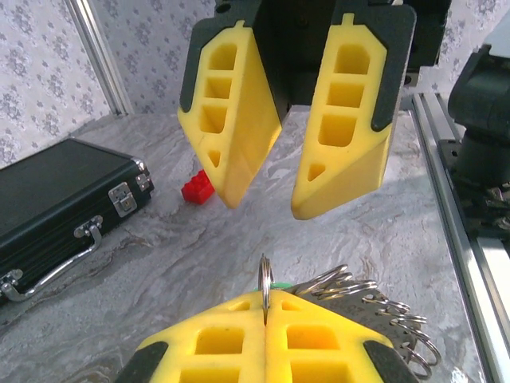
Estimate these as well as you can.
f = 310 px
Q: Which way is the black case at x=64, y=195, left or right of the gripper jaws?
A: That's left.
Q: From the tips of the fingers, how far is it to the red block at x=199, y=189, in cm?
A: 34.2 centimetres away.
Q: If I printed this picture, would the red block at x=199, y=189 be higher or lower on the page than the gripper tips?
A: The red block at x=199, y=189 is higher in the picture.
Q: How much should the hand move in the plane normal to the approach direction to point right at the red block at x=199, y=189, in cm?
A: It's 8.5 centimetres left and 10.7 centimetres down in the gripper's frame.
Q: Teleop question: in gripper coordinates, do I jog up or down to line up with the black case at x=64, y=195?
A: Move down.
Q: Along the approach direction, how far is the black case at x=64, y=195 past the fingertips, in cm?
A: 25.0 centimetres more.
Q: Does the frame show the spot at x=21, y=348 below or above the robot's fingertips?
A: The spot at x=21, y=348 appears below the robot's fingertips in the frame.
